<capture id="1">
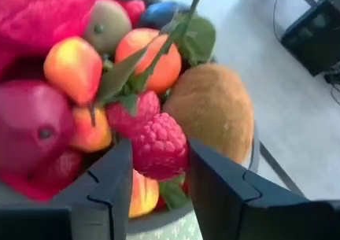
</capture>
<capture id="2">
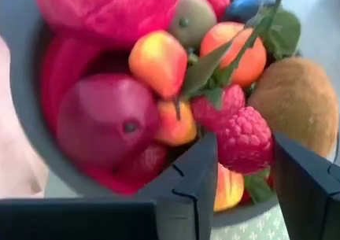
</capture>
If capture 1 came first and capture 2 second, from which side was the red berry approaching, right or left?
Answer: left
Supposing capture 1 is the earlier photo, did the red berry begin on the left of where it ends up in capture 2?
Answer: yes
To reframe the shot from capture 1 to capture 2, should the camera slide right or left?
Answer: left
